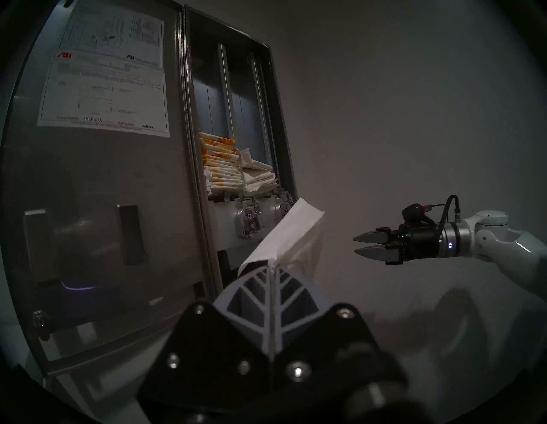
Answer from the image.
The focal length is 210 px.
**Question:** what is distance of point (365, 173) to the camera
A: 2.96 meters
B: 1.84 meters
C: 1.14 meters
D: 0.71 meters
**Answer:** D

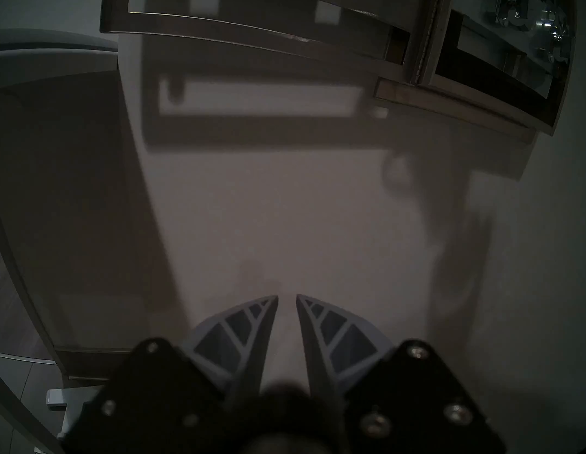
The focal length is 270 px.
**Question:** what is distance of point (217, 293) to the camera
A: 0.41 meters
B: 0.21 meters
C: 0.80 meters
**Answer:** A

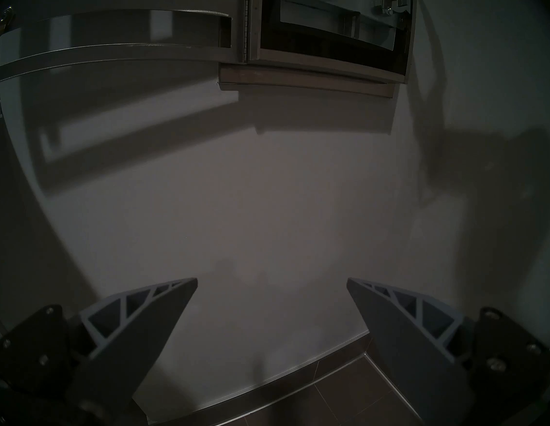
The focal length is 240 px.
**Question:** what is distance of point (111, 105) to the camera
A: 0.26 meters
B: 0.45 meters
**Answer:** A

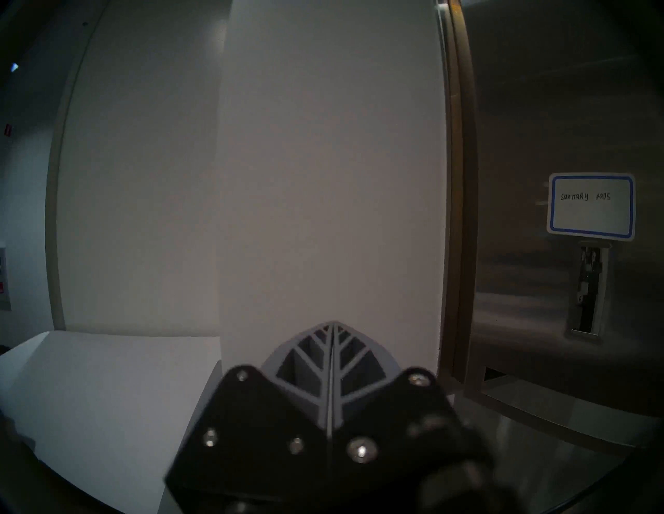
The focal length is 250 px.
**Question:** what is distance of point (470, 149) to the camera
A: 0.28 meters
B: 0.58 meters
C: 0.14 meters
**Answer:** A

